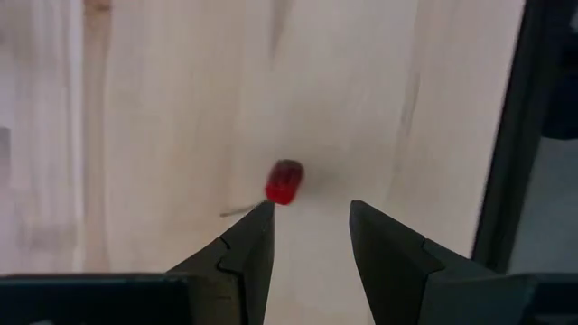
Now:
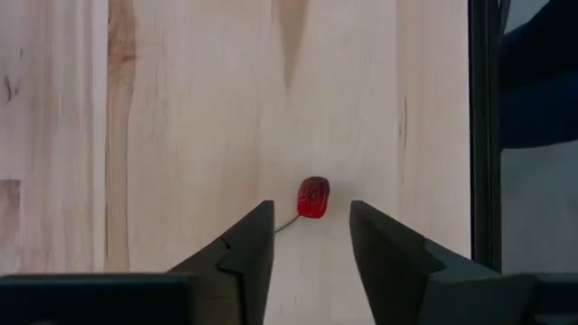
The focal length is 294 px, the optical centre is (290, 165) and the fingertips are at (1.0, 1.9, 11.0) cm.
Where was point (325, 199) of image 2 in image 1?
[296, 184]
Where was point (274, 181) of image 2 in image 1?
[246, 162]
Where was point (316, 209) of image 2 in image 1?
[284, 195]
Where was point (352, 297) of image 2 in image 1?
[333, 290]
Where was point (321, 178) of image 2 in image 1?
[295, 162]
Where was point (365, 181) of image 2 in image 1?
[350, 169]
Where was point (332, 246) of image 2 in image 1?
[304, 234]
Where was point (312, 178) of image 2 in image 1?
[286, 161]
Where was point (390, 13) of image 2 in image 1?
out of view
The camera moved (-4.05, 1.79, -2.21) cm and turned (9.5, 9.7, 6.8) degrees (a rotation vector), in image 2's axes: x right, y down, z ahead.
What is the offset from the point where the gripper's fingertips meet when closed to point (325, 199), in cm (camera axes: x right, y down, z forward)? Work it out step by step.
Match in image 1: (296, 184)
Lens distortion: small
With the camera's turn undone = (296, 184) rotated by (-9.5, -9.7, -6.8) degrees = (251, 237)
Parallax in x = 251 - 325 = -74 px
Pixels from centre = 251 - 290 = -39 px
Depth = (focal length · move right - pixels from centre · move ahead) / parallax = (294 · (-4.05) - (-39) · (-2.21)) / (-74) = (-1190.7 - 86.19) / (-74) = -1276.89 / (-74) = 17.3 cm
Right of the camera = (x - centre x) · depth / focal length = (325 - 290) · 17.3 / 294 = 2.1 cm
Down from the camera = (y - centre y) · depth / focal length = (199 - 165) · 17.3 / 294 = 2.0 cm
From the fingertips = (right, down, depth) - fingertips = (2.1, 2.0, 17.3) - (1.0, 1.9, 11.0) = (1.1, 0.1, 6.3) cm
Between the fingers? no
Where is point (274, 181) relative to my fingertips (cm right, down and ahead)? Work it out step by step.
Match in image 1: (246, 162)
Lens distortion: small
With the camera's turn undone = (246, 162) rotated by (-9.5, -9.7, -6.8) degrees = (195, 221)
Parallax in x = 195 - 274 = -79 px
Pixels from centre = 195 - 290 = -95 px
Depth = (focal length · move right - pixels from centre · move ahead) / parallax = (294 · (-4.05) - (-95) · (-2.21)) / (-79) = (-1190.7 - 209.95) / (-79) = -1400.65 / (-79) = 17.7 cm
Right of the camera = (x - centre x) · depth / focal length = (274 - 290) · 17.7 / 294 = -1.0 cm
Down from the camera = (y - centre y) · depth / focal length = (181 - 165) · 17.7 / 294 = 1.0 cm
From the fingertips = (right, down, depth) - fingertips = (-1.0, 1.0, 17.7) - (1.0, 1.9, 11.0) = (-2.0, -0.9, 6.7) cm
Between the fingers? no
